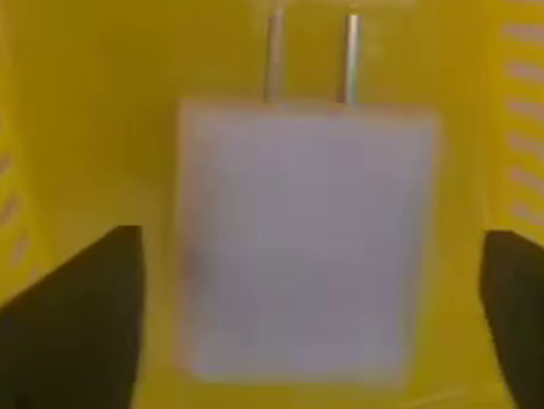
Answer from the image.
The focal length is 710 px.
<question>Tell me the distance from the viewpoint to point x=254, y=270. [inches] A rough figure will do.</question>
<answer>around 4in</answer>
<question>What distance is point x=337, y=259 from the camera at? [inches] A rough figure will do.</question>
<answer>around 4in</answer>
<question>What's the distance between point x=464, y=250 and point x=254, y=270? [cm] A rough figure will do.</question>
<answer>around 6cm</answer>
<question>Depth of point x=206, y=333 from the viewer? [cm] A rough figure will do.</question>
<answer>around 11cm</answer>
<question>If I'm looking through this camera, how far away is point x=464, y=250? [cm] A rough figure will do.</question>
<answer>around 15cm</answer>
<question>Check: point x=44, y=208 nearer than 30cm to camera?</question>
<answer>yes</answer>
